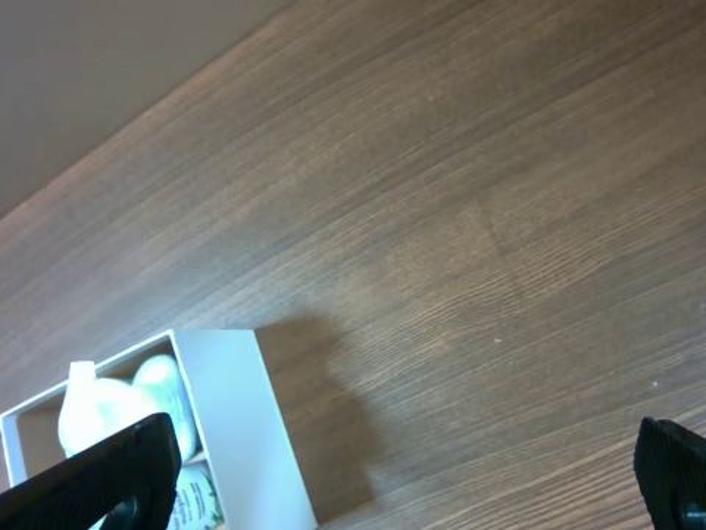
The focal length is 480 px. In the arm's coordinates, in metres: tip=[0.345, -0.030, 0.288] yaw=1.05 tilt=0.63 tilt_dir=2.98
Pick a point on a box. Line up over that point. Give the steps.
Box: pixel (249, 457)
Spot straight below the gripper: (513, 364)
Error right in the image ≈ -0.199 m
Error up in the image ≈ -0.073 m
Image right, in the arm's axes = (cos(yaw), sin(yaw)) = (cos(1.05), sin(1.05)) = (0.498, 0.867)
Image up, in the arm's axes = (-sin(yaw), cos(yaw)) = (-0.867, 0.498)
Move = error right × image right + error up × image up = -0.199 × (0.498, 0.867) + (-0.073) × (-0.867, 0.498) = (-0.036, -0.209) m
Target = tip + move = (0.345, -0.030) + (-0.036, -0.209) = (0.309, -0.239) m
Length of the move = √((-0.036)² + (-0.209)²) = 0.212 m
Lined up to begin with (within 0.02 m)? 0.212 ≥ 0.02, so no
